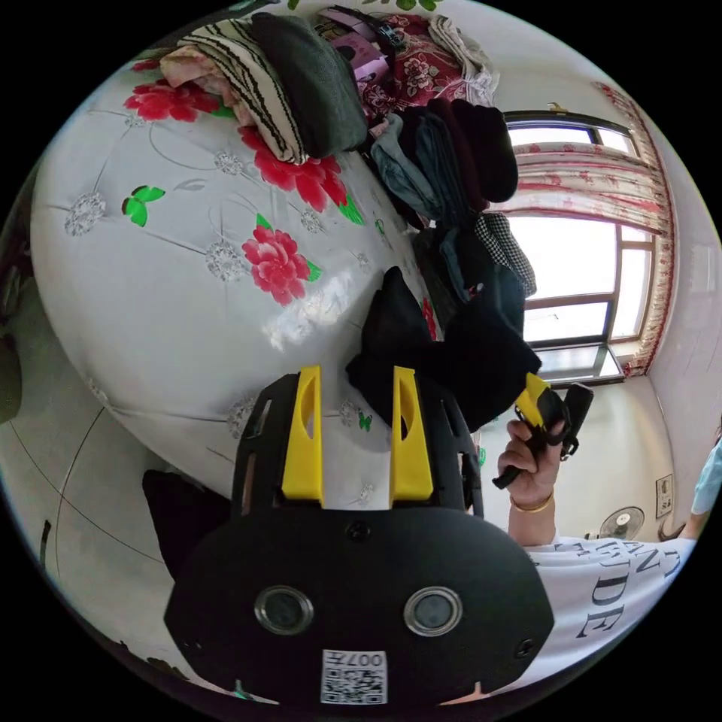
Which is closest to the camera between the surface at (181, 308) and the surface at (550, 342)? -> surface at (181, 308)
The surface at (377, 265) or the surface at (304, 250): which one is farther away from the camera? -> surface at (377, 265)
Depth estimate for the surface at (259, 226), please. Report lengths in millimeters. No need to be exact. -> 176
Where along the depth axis is the surface at (238, 216), counting from the camera (millimeters)? No need to be exact. -> 154
Could you estimate how far the surface at (235, 272) is from the camera (millimeters)? No need to be exact. -> 154
Measure the surface at (181, 308) to the surface at (259, 226), straight line. Report lengths in millimeters. No need to be exact. -> 123
How far is the surface at (235, 272) located from the surface at (377, 265) (millimeters)? No need to be exact. -> 310
